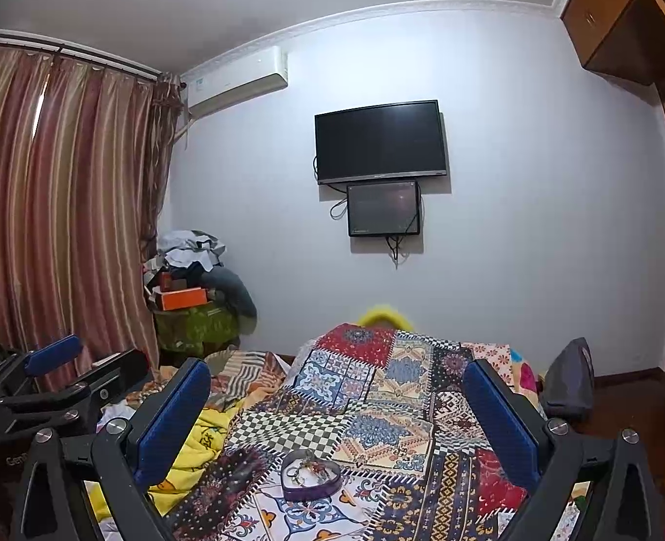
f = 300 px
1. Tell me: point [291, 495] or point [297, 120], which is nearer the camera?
Comparing how far point [291, 495] and point [297, 120] are from the camera, the nearer is point [291, 495].
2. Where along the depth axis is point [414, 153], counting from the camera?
From where the picture was taken, point [414, 153] is about 1.49 metres away.
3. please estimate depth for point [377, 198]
The z-distance from the camera to point [377, 198] is 1.58 metres.
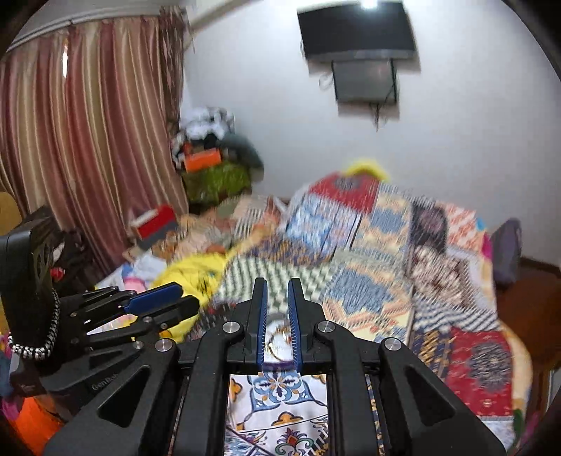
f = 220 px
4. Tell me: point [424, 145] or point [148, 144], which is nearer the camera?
Comparing how far point [424, 145] and point [148, 144] are from the camera, the nearer is point [424, 145].
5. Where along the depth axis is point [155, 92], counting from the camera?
From where the picture was taken, point [155, 92] is about 1.48 metres away.
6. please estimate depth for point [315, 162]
The z-distance from the camera to point [315, 162] is 1.55 metres.
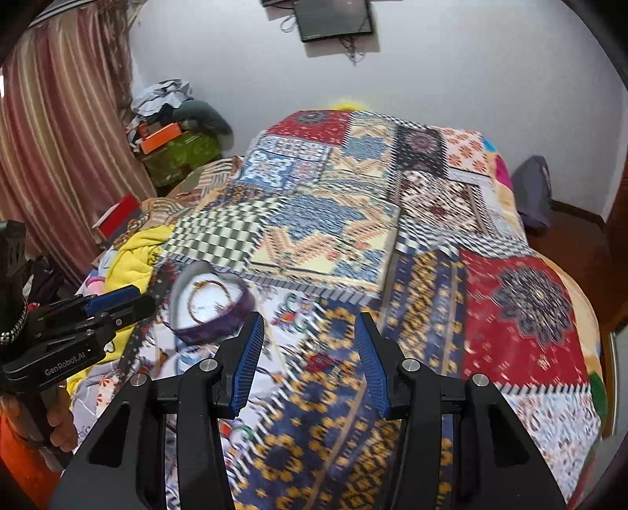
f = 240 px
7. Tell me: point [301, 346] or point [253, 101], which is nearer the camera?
Comparing how far point [301, 346] and point [253, 101] are from the camera, the nearer is point [301, 346].
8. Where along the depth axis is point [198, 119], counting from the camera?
From where the picture was taken, point [198, 119] is about 1.33 metres away.
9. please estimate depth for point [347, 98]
The z-distance from the camera to point [347, 98] is 1.17 metres.
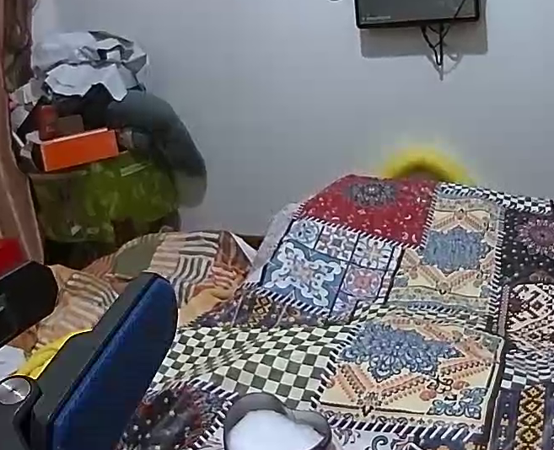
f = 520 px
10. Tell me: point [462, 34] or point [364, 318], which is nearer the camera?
Comparing how far point [462, 34] and point [364, 318] are from the camera, the nearer is point [364, 318].
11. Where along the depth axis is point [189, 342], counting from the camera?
From where the picture was taken, point [189, 342] is about 0.69 metres away.
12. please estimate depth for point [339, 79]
The z-distance from the camera to point [339, 79] is 1.71 metres.
